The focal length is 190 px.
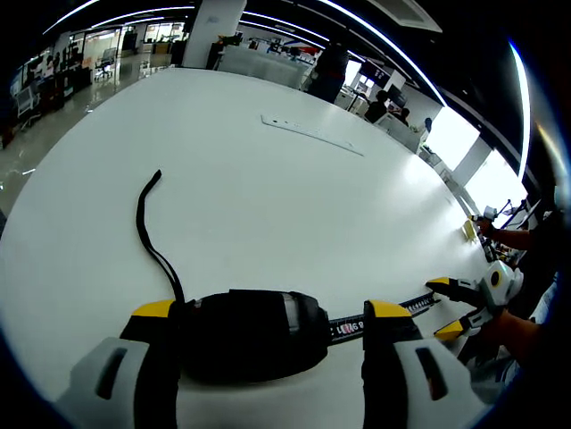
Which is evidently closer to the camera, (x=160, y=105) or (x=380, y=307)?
(x=380, y=307)

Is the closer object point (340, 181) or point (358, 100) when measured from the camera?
point (340, 181)

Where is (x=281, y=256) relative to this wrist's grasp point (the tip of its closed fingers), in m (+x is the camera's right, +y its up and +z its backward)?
(-0.002, 0.020, -0.072)

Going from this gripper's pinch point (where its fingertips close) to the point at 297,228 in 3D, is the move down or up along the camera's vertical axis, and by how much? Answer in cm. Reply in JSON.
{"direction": "up", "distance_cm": 4.7}

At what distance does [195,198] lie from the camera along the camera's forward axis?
193mm

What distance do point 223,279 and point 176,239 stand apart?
0.058m

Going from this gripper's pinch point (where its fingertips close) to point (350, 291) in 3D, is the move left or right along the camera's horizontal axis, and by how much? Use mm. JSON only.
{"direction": "right", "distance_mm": 75}

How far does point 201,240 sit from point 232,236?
3.2 centimetres

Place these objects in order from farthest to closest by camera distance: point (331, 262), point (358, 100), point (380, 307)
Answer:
point (358, 100), point (331, 262), point (380, 307)

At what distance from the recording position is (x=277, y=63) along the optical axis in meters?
0.767

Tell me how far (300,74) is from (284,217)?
0.989 meters

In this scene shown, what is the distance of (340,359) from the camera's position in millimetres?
135

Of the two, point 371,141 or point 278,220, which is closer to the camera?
point 278,220

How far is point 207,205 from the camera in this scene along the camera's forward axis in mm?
193

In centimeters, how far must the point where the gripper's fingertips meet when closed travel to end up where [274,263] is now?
6.7

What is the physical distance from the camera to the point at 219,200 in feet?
0.668

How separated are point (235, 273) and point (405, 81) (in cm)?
791.7

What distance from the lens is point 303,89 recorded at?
96.53 inches

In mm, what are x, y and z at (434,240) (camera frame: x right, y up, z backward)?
(404, -58, -364)

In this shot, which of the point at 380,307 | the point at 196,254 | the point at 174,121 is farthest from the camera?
the point at 174,121

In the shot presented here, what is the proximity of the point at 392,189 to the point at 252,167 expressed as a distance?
1.196 ft

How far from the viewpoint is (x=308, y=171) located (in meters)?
0.308

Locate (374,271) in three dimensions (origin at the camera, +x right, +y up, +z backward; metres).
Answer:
(0.125, -0.070, -0.220)

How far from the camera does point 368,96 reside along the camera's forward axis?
8.796ft

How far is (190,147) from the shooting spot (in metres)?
0.242

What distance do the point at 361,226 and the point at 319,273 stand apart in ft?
0.401

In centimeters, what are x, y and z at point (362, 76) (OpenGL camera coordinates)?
(157.3, 269.2, -255.4)
